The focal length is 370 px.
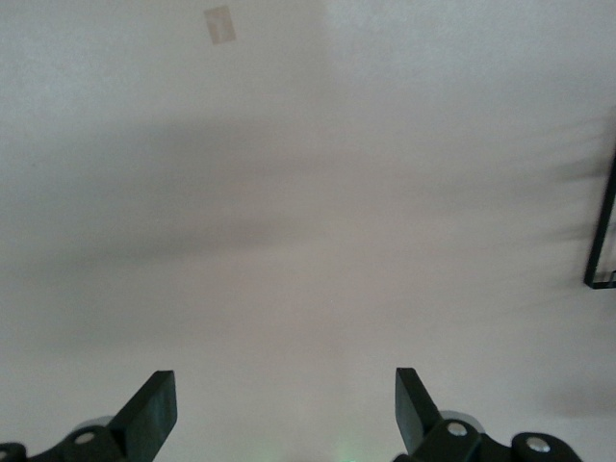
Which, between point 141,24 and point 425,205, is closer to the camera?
point 141,24

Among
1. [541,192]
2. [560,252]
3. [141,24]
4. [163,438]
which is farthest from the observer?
[560,252]

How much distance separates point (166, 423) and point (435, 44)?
0.383 meters

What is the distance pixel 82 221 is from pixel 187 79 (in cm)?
20.7

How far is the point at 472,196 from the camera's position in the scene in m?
0.425

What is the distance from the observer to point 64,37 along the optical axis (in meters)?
0.352

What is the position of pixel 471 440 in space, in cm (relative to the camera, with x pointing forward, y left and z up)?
(9.9, -4.3, -5.5)

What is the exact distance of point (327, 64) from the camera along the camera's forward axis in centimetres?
36.7

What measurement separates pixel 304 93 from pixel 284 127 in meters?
0.040

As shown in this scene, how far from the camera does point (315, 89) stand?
1.233ft

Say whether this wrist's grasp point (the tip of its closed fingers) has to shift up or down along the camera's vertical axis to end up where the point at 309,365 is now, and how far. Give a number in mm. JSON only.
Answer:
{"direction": "down", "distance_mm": 119}

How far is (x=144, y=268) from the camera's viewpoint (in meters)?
0.453

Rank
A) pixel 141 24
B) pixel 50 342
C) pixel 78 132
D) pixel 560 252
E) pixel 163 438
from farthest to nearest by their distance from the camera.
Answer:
1. pixel 50 342
2. pixel 560 252
3. pixel 78 132
4. pixel 141 24
5. pixel 163 438

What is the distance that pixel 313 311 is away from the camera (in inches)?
19.06

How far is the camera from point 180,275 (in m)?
0.459

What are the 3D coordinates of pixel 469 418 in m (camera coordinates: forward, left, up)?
(0.568, -0.243, -0.281)

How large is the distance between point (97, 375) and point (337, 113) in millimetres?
480

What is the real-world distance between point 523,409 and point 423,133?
0.459m

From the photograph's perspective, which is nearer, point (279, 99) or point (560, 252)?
point (279, 99)

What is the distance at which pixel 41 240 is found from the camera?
436 mm

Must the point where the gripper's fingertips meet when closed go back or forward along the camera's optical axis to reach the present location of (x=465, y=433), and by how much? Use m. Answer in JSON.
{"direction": "back", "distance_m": 0.063}

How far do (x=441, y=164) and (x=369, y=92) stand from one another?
112mm

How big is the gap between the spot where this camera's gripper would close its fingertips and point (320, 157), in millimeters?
282

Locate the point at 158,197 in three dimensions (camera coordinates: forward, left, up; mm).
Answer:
(418, 172, 42)

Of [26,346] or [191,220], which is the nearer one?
[191,220]

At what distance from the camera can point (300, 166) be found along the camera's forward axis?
16.04 inches

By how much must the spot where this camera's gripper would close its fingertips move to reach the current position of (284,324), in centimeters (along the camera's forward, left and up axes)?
(32.7, 2.5, -5.6)
